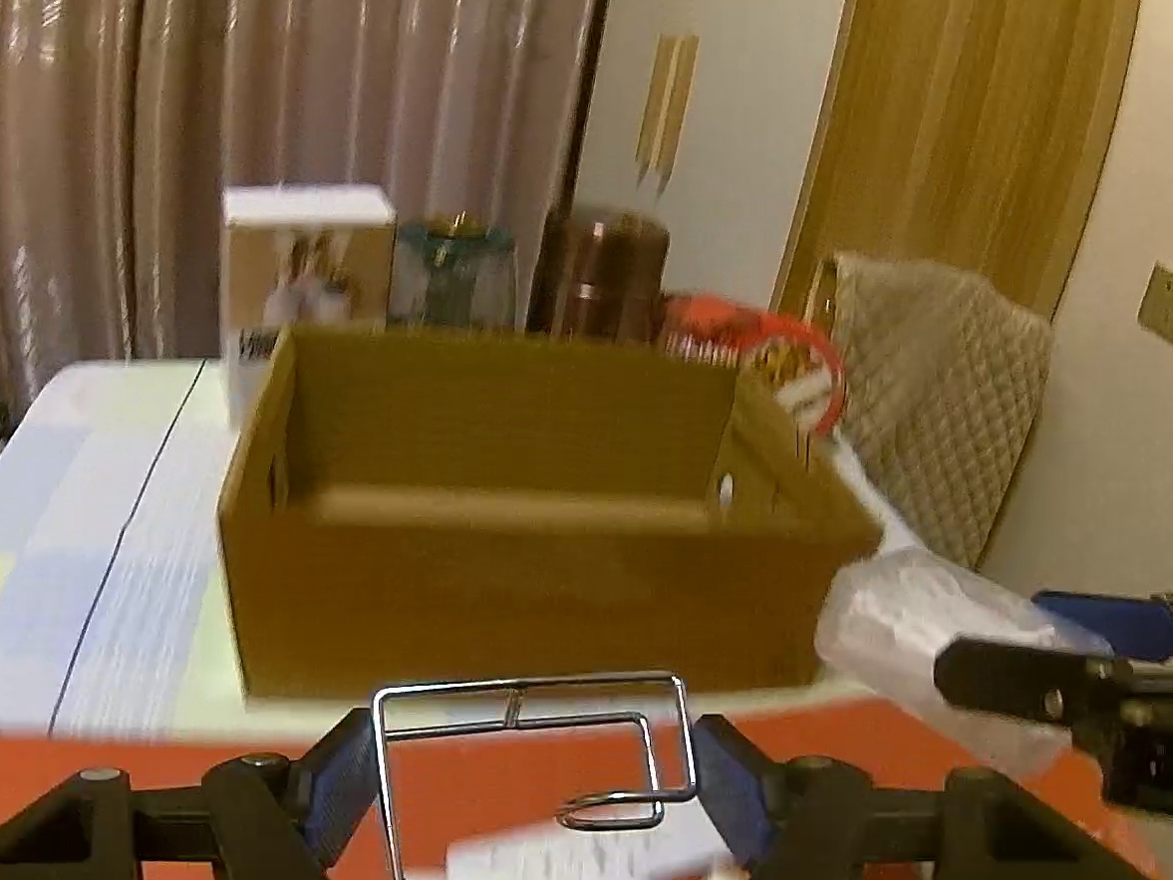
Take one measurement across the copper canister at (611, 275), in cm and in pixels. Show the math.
True size ≈ 10.7 cm
Edges: (536, 265), (659, 282)
Apparent size = √((659 − 536)² + (282 − 265)²) = 124 px
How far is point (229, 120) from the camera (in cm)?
114.5
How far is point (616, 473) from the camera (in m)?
0.572
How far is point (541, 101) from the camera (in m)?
1.311
